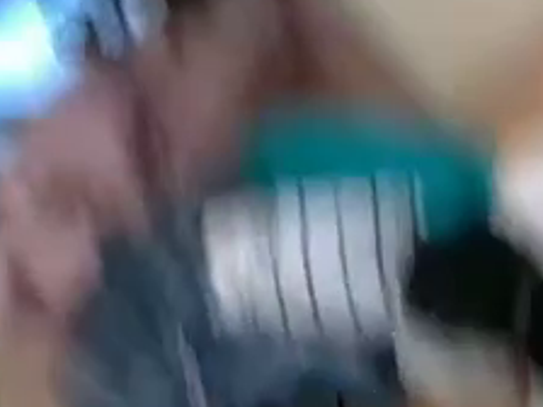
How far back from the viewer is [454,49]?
1.678 feet

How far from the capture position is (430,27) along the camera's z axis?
1.622ft

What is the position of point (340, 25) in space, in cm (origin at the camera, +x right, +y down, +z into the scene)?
(5.4, -13.6, 62.7)

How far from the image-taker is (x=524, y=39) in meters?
0.507

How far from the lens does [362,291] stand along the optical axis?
1.395 ft

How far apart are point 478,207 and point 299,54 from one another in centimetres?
25.8

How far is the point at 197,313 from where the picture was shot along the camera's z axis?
46.0 centimetres

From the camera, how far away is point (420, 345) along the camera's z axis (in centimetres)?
42.7

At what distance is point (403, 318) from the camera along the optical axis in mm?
421

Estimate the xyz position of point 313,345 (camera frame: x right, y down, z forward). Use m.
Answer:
(0.023, 0.077, 0.420)

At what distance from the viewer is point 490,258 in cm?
39.6

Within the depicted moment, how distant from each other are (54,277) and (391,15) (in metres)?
0.287

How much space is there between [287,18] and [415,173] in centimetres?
26.7

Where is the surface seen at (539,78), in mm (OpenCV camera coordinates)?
(162, -74, 484)

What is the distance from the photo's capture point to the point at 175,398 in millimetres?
448
